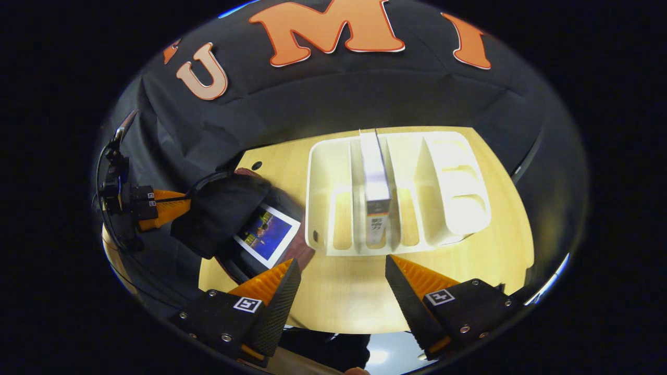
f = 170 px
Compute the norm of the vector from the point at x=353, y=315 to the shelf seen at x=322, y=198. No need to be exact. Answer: Straight line: 33cm.
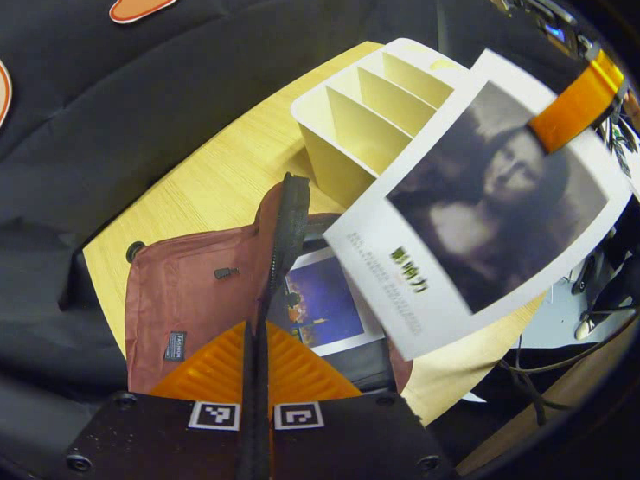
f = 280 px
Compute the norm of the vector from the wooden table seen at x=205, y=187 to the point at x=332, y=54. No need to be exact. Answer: Straight line: 59cm.
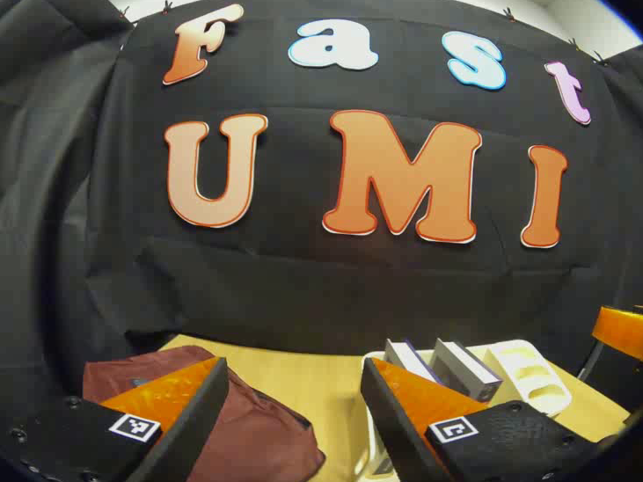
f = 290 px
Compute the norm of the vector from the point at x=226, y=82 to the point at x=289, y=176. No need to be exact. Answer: Straight line: 35cm.
